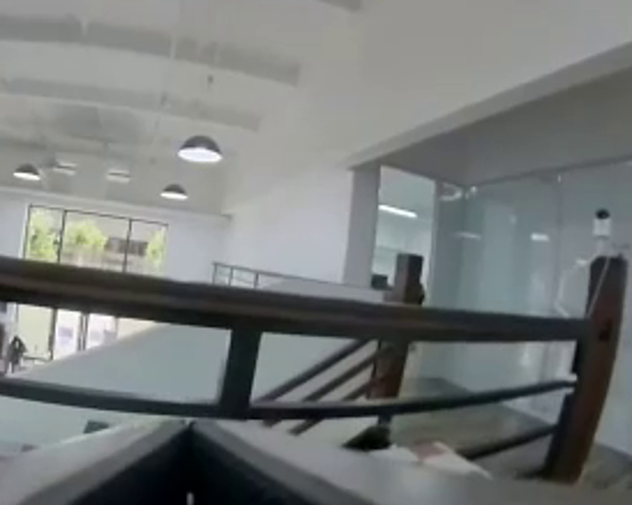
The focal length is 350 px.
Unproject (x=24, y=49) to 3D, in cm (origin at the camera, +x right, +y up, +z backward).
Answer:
(-321.6, 253.0, -277.5)

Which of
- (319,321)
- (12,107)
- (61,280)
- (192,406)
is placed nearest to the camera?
(61,280)

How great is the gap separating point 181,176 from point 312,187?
2.421 m

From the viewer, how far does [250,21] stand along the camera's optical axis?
3.210 metres

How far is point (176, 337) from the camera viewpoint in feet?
6.062

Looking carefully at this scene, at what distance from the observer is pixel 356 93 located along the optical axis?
10.591 feet

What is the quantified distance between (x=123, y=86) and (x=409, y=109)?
3.644 meters

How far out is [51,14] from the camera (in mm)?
2556

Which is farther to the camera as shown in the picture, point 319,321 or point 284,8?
point 284,8

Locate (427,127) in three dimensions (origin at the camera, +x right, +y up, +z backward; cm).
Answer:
(82.8, 87.0, -255.6)

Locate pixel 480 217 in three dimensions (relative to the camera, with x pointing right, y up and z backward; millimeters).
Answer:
(1992, 401, -4365)

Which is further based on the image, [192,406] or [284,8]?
[284,8]

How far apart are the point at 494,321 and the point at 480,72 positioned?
1.719 metres

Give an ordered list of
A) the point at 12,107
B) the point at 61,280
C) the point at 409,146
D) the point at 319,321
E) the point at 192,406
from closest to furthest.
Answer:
the point at 61,280, the point at 192,406, the point at 319,321, the point at 409,146, the point at 12,107

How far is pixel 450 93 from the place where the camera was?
2.281 metres

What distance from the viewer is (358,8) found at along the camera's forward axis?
9.988ft

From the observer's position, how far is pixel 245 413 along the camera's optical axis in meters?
0.614

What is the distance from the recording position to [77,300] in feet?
1.514

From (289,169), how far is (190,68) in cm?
175.9

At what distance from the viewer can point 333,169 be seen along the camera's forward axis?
12.490 ft

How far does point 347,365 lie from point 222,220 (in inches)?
148.42

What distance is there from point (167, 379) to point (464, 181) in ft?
13.041

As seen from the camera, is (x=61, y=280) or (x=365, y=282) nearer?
(x=61, y=280)
